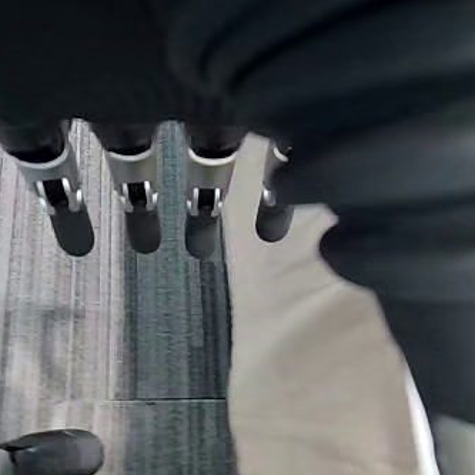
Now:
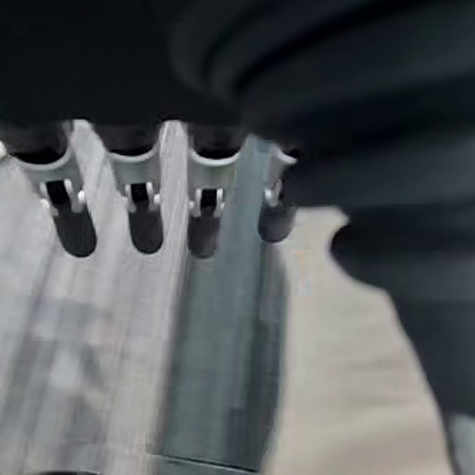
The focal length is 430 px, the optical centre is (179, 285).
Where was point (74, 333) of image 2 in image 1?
[30, 303]
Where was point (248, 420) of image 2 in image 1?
[210, 353]
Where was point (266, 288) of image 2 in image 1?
hidden
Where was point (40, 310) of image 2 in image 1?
out of view
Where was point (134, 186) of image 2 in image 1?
on the gripper
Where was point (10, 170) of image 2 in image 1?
out of view
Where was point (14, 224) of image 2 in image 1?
out of view
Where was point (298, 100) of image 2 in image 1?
on the gripper
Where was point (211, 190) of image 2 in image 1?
on the gripper
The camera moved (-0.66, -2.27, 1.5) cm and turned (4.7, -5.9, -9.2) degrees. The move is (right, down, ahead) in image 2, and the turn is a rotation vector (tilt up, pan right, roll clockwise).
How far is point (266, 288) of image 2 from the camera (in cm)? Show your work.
In image 1: hidden, so can't triangulate
Estimated depth ≈ 63.6 cm
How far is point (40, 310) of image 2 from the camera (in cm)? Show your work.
In image 1: out of view, so can't triangulate
Estimated depth ≈ 54.8 cm
